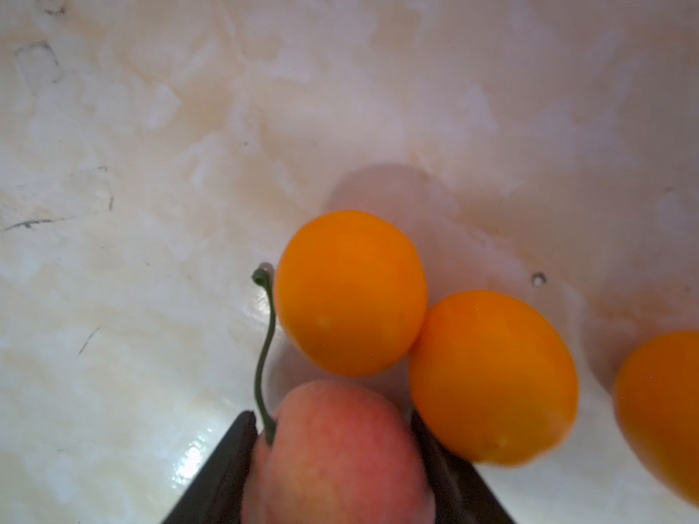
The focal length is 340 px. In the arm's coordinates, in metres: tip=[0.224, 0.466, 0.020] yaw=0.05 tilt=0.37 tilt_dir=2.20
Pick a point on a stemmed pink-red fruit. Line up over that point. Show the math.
Stemmed pink-red fruit: at (337, 473)
Spot straight below the gripper: (332, 428)
Gap right in the image ≈ 0.007 m
Gap up in the image ≈ 0.011 m, after correcting for the viewing angle (in raw pixels, the point is below the landing spot)
Image right, in the arm's axes = (cos(yaw), sin(yaw)) = (cos(0.05), sin(0.05)) = (0.999, 0.050)
Image up, in the arm's axes = (-sin(yaw), cos(yaw)) = (-0.050, 0.999)
Move = gap right * image right + gap up * image up = 0.007 * (0.999, 0.050) + 0.011 * (-0.050, 0.999) = (0.006, 0.011) m
New position = tip + move = (0.224, 0.466) + (0.006, 0.011) = (0.230, 0.477) m
Distance to move = sqrt(0.006^2 + 0.011^2) = 0.013 m
Already lined up (within 0.02 m)? 0.013 < 0.02, so yes
